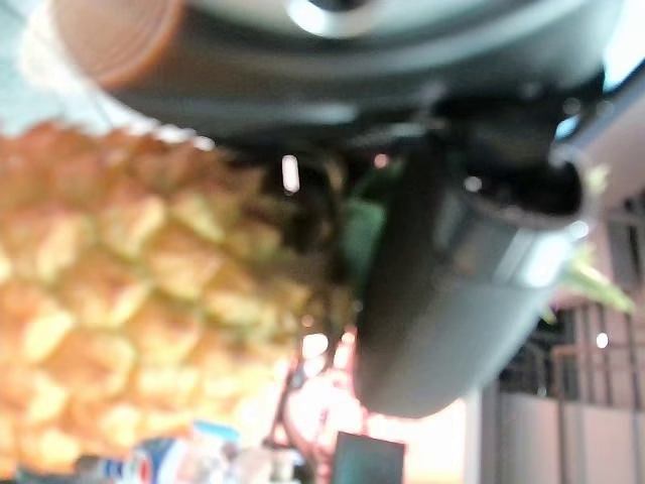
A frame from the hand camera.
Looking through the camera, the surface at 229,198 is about 8.2 centimeters away.
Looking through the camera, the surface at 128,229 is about 7.6 centimeters away.
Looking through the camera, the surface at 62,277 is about 6.9 centimeters away.
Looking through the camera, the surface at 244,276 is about 8.0 centimeters away.
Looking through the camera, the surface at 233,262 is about 8.0 centimeters away.
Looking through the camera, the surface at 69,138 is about 8.4 centimeters away.
